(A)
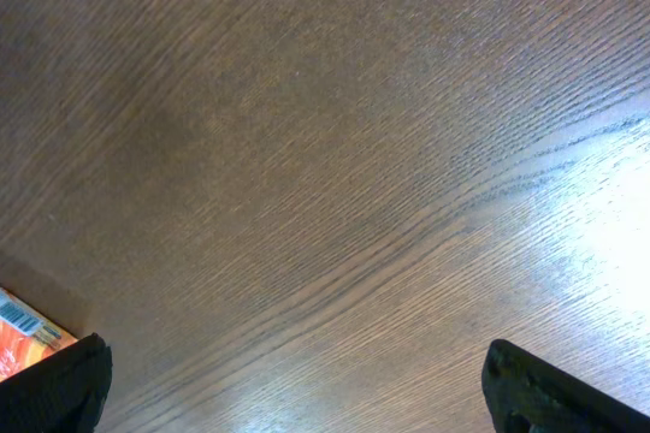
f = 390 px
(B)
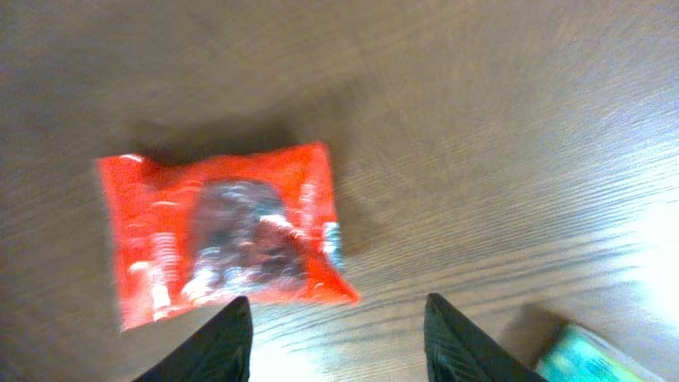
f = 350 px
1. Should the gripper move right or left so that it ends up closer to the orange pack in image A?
Left.
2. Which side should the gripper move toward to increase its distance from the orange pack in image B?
Right.
